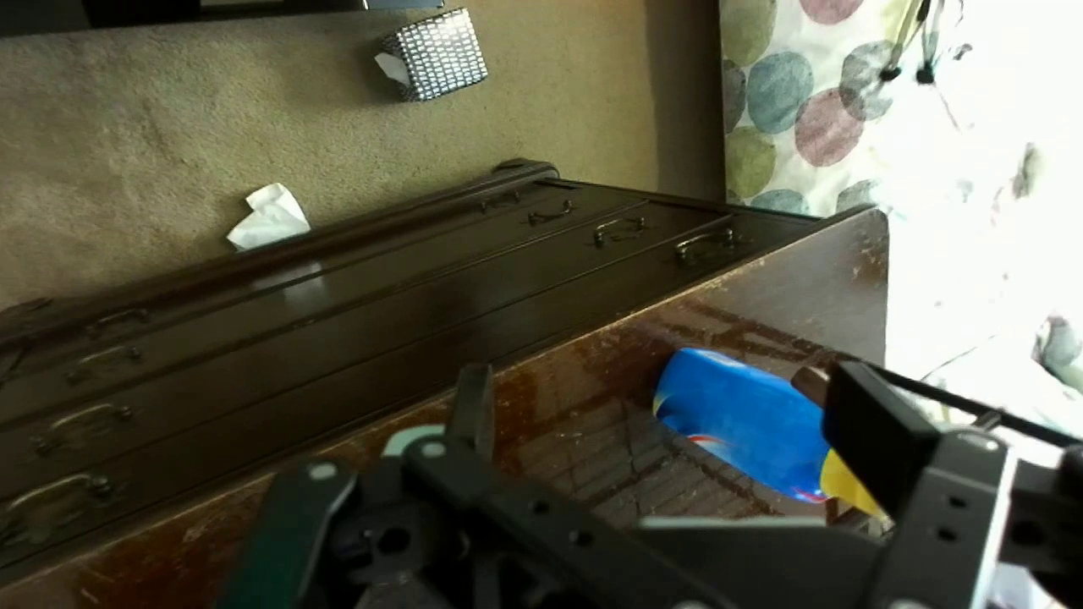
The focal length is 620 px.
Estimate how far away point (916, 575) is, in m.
0.075
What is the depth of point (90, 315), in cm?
93.1
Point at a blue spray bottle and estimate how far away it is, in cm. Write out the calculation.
Location: (744, 424)
Opposite edges: (749, 476), (801, 392)
Span in the image = √((801 - 749)² + (476 - 392)²) = 99 px
True span ≈ 7.1 cm
Distance = focal length · true span / span in the image = 620 · 7.1 / 99 = 44.5 cm
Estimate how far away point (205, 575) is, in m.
0.387
